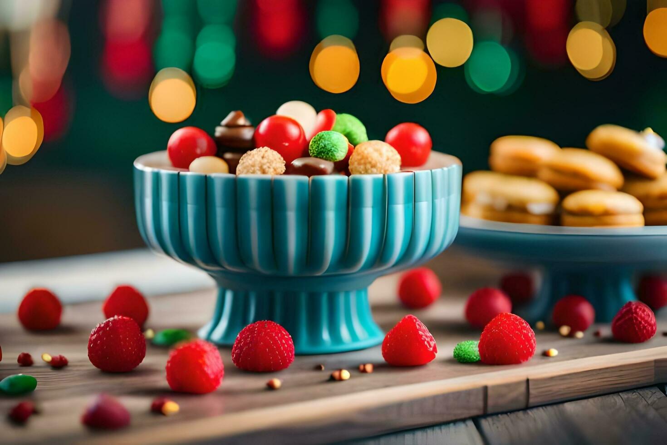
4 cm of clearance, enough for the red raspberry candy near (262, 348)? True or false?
True

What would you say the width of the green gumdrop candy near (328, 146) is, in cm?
Approximately 1.5 cm

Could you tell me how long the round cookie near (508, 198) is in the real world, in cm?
Approximately 4.2 cm

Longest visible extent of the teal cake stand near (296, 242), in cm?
Approximately 11.6 cm

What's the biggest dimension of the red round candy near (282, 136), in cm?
Approximately 2.1 cm

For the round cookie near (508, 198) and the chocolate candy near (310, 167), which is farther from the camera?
The round cookie

